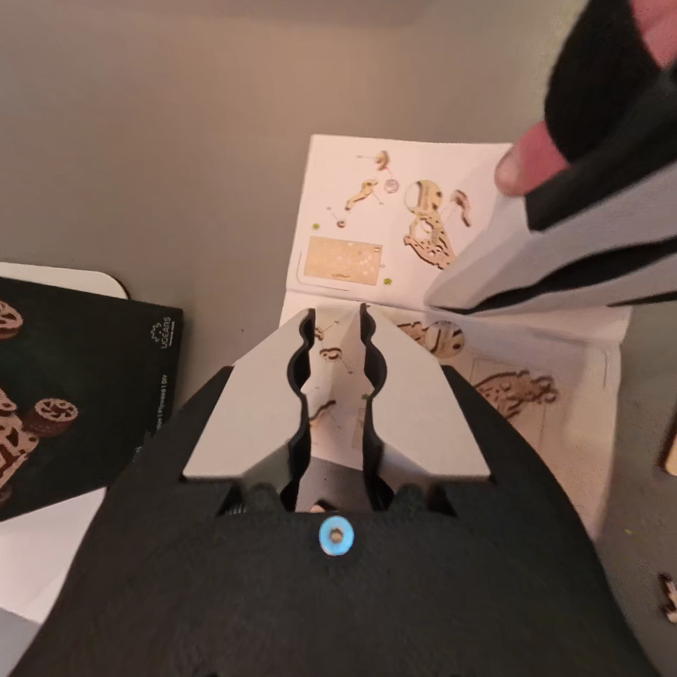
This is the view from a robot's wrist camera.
Estimate the distance between the camera and the spot at pixel [279, 218]. 16.4 centimetres or so.
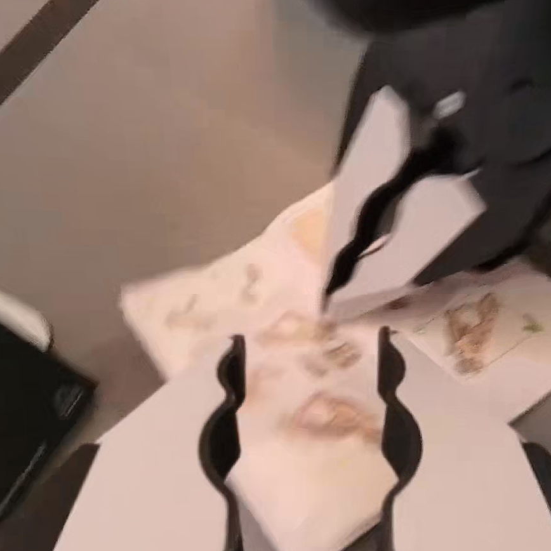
Estimate the distance between the camera and the spot at pixel [440, 159]. 21.0 centimetres or so.
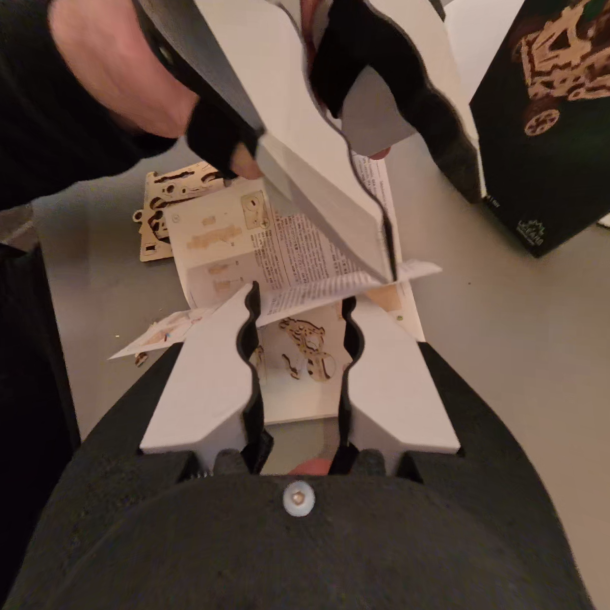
Estimate the distance between the camera and the spot at pixel [314, 53]. 12.5 centimetres or so.
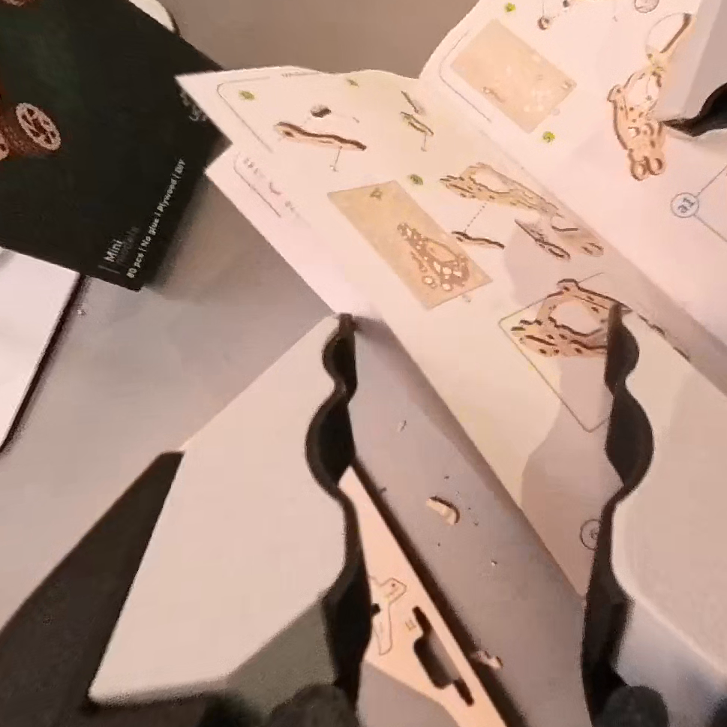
Estimate the distance between the camera and the spot at pixel [442, 79]. 21.3 centimetres or so.
